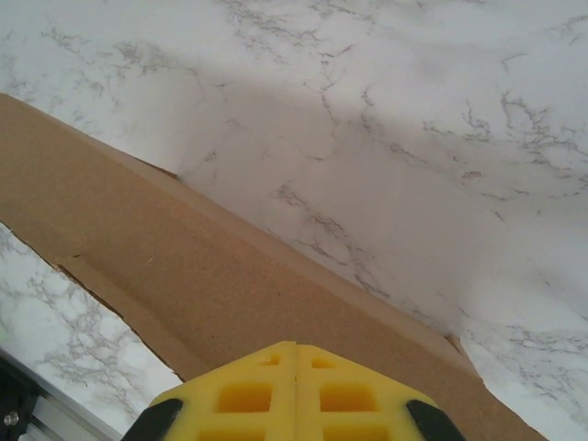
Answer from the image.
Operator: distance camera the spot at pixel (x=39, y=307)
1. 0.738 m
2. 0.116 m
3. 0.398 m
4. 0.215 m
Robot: 3.
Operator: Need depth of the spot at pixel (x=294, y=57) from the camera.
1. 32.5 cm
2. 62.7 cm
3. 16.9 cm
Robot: 1.
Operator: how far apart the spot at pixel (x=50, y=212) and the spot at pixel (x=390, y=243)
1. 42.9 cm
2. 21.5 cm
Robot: 2.
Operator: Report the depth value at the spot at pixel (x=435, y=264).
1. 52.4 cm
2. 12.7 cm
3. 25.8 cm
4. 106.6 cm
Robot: 3.
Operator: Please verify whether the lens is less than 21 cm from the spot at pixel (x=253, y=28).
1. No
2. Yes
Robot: 1.
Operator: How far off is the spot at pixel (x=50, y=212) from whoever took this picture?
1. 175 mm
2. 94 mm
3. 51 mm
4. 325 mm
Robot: 1.
